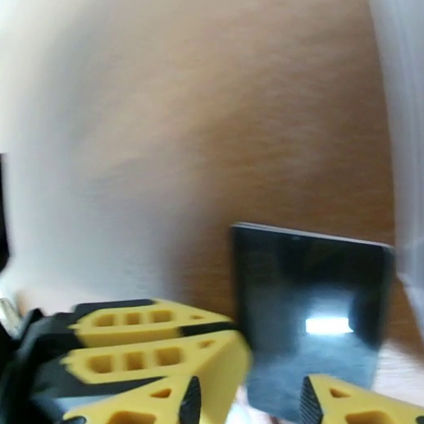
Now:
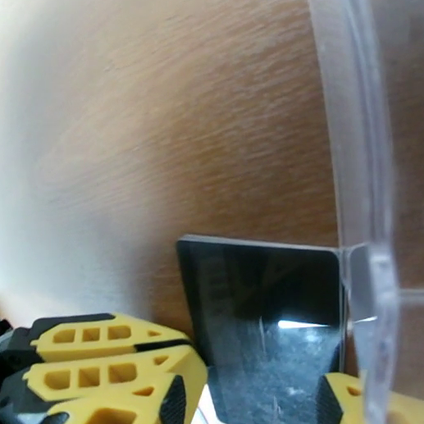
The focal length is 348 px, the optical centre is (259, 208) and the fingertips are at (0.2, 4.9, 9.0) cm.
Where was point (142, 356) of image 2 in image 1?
[186, 340]
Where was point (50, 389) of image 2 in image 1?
[95, 373]
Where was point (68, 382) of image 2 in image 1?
[113, 366]
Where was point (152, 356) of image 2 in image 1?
[197, 340]
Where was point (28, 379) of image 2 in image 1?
[67, 363]
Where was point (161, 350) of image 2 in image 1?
[206, 335]
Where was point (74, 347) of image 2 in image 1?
[118, 330]
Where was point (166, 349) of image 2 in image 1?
[210, 334]
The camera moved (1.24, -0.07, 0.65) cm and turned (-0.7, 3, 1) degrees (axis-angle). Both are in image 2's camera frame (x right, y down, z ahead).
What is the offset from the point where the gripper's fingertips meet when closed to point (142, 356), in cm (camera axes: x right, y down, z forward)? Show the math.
Match in image 1: (186, 340)
Lens distortion: too large to triangulate
Depth by eye ≈ 10.0 cm
Right of the camera ≈ -3.8 cm
Down from the camera ≈ 4.8 cm
From the fingertips = (right, down, depth) − fingertips = (-3.8, 4.8, 10.0) − (0.2, 4.9, 9.0) = (-4.0, -0.1, 1.0) cm
Between the fingers? maybe
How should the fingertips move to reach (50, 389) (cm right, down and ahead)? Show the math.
Match in image 1: (95, 373)
Lens distortion: too large to triangulate
Depth by eye ≈ 7.5 cm
Right of the camera ≈ -6.2 cm
Down from the camera ≈ 5.3 cm
From the fingertips = (right, down, depth) − fingertips = (-6.2, 5.3, 7.5) − (0.2, 4.9, 9.0) = (-6.4, 0.4, -1.5) cm
Between the fingers? no
